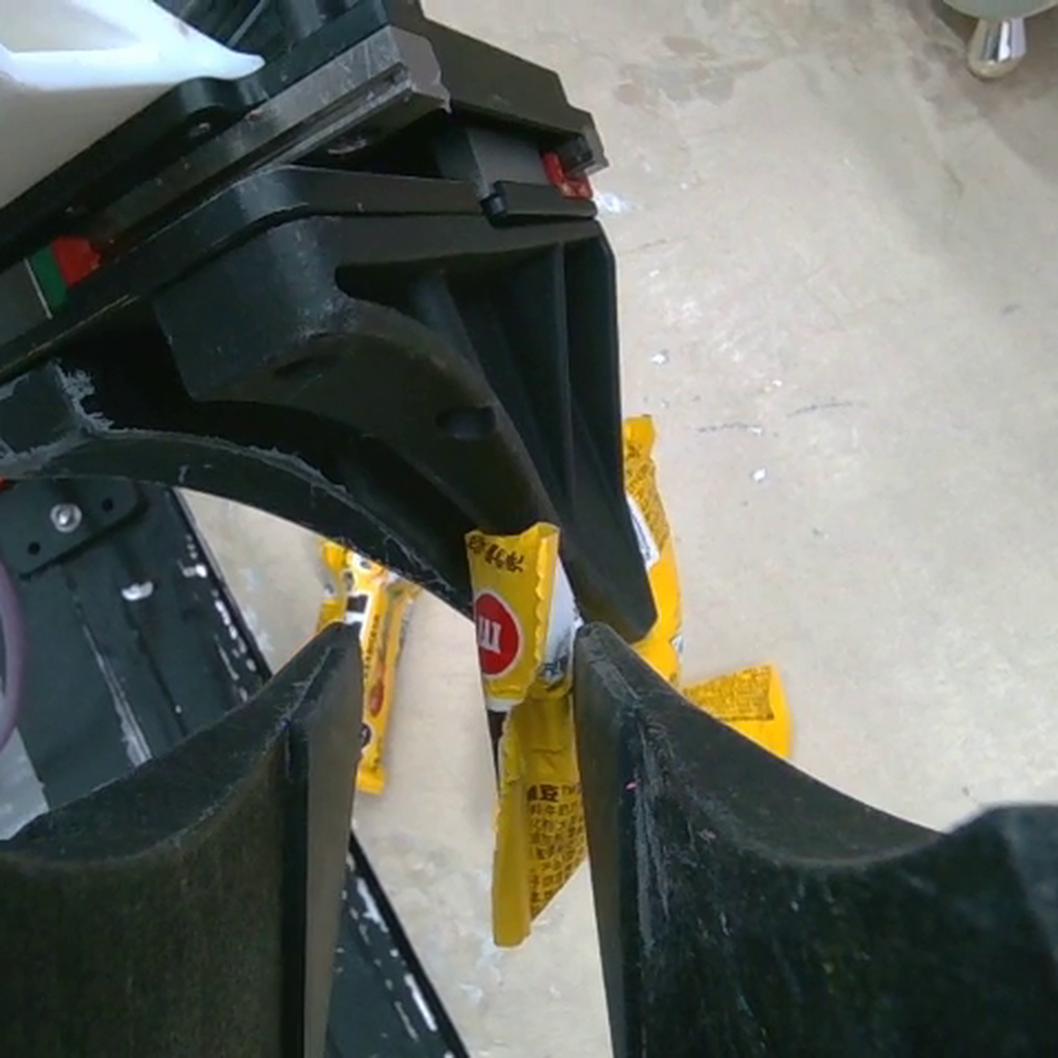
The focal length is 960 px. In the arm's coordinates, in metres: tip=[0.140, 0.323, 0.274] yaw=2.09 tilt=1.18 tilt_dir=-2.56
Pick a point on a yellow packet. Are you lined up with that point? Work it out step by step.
Yellow packet: at (371, 594)
Where the gripper would land if lowered vertically: (569, 755)
Offset right in the image ≈ -0.078 m
Offset up in the image ≈ 0.064 m
Image right, in the arm's axes = (cos(yaw), sin(yaw)) = (cos(2.09), sin(2.09)) = (-0.496, 0.868)
Image up, in the arm's axes = (-sin(yaw), cos(yaw)) = (-0.868, -0.496)
Move = offset right * image right + offset up * image up = -0.078 * (-0.496, 0.868) + 0.064 * (-0.868, -0.496) = (-0.017, -0.099) m
New position = tip + move = (0.140, 0.323) + (-0.017, -0.099) = (0.123, 0.224) m
Length of the move = sqrt((-0.017)^2 + (-0.099)^2) = 0.100 m
Lined up (within 0.02 m)? 0.100 >= 0.02, so no
